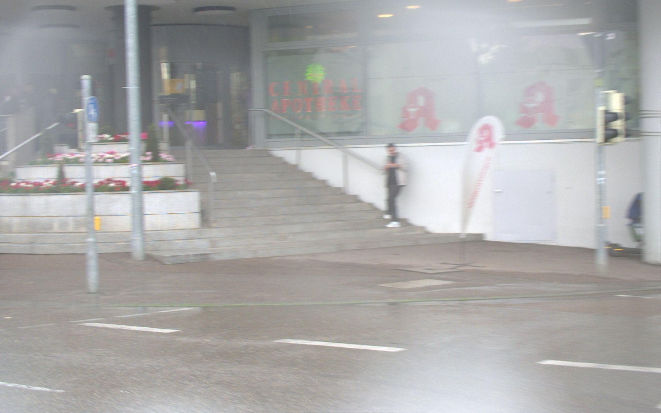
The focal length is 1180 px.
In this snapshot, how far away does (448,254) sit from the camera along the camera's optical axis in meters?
22.5

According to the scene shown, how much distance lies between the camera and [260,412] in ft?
27.2

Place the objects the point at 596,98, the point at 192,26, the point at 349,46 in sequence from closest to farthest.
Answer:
1. the point at 596,98
2. the point at 349,46
3. the point at 192,26

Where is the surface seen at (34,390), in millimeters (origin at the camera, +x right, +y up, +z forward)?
(-2335, -1483, 9373)

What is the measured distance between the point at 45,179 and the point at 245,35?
738 cm

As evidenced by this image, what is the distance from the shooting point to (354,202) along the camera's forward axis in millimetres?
25004

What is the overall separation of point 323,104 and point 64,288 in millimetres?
9145

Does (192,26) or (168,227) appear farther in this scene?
(192,26)

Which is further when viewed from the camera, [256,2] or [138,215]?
[256,2]

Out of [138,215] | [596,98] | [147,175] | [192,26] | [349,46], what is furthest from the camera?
[192,26]

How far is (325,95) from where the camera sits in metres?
25.8

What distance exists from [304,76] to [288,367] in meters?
15.9

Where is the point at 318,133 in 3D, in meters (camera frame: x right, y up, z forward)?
(-0.21, 1.47, 25.57)

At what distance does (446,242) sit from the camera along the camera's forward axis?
2390 cm

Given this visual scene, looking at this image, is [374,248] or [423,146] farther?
[423,146]

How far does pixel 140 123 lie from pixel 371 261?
21.6ft

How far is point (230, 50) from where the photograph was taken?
2872 centimetres

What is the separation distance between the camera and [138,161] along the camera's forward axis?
23.5 metres

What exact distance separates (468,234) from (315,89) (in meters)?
4.67

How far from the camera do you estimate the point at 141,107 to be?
82.9 ft

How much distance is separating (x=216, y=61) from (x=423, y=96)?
5.99m

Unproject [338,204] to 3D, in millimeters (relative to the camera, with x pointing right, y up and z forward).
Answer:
(226, -46, 24817)

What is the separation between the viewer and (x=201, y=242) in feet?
72.1
